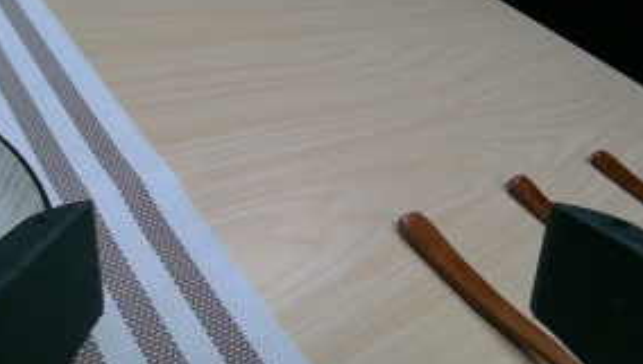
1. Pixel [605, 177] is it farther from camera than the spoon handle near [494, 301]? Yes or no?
yes
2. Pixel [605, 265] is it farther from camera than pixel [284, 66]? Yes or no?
no
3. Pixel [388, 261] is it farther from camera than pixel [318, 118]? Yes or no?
no
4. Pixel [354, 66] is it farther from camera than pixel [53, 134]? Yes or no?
yes
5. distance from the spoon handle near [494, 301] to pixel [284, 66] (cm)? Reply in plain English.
From the spoon handle near [494, 301] to pixel [284, 66] it is 19.3 cm.
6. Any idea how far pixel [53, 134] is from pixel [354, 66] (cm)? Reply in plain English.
As the crow flies, pixel [53, 134] to pixel [354, 66] is 21.0 cm.
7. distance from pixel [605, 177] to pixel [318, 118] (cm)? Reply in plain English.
Pixel [605, 177] and pixel [318, 118] sit about 20.3 cm from each other.
